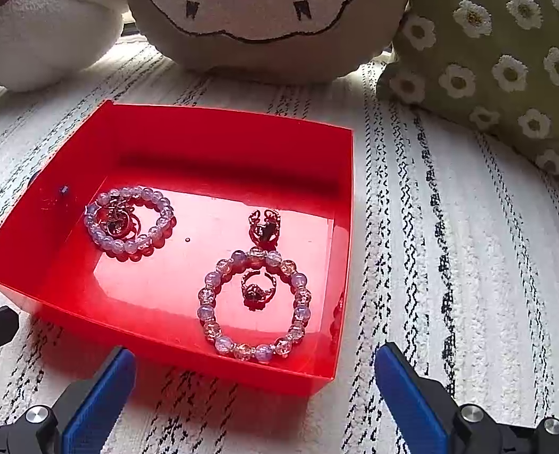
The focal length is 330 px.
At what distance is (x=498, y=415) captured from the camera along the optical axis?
0.502ft

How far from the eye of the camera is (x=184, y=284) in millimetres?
197

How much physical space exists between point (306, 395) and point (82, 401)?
0.122 meters

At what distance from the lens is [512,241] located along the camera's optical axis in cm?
24.7

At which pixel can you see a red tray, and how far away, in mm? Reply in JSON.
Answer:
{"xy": [202, 131], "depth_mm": 245}

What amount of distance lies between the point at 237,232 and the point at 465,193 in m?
0.218

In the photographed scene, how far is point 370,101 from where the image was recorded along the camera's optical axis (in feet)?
1.204

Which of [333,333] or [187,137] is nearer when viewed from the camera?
[333,333]

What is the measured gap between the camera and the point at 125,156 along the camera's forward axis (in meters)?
0.266

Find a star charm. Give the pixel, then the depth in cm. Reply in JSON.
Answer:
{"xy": [91, 210], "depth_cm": 22.1}

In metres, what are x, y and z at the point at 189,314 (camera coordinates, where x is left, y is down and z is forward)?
(0.053, 0.052, 0.184)

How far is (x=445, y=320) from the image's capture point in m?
0.196

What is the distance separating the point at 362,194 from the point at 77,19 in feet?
1.369

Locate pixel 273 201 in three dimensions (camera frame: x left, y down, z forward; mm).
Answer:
(4, -19, 245)

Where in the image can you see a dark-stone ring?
(264, 228)

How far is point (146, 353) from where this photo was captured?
0.485 ft

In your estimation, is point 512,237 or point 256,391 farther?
point 512,237

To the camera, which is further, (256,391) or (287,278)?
(287,278)

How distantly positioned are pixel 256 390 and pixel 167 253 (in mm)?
107

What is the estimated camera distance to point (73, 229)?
21.6cm
